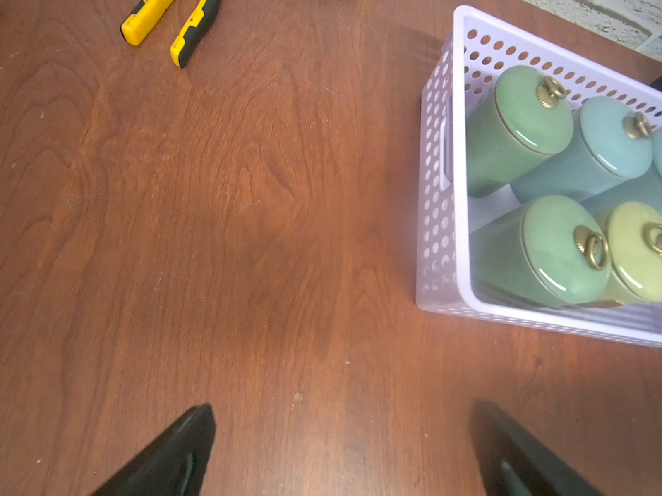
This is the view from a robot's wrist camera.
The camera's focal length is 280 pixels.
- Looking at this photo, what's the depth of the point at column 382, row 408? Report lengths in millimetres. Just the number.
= 221
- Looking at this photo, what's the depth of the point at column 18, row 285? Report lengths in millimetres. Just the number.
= 193
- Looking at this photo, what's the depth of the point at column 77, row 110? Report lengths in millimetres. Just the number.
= 232
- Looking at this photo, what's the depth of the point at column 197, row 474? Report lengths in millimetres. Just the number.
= 84
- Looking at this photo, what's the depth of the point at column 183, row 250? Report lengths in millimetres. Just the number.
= 220
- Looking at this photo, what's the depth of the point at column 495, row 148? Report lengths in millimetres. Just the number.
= 238
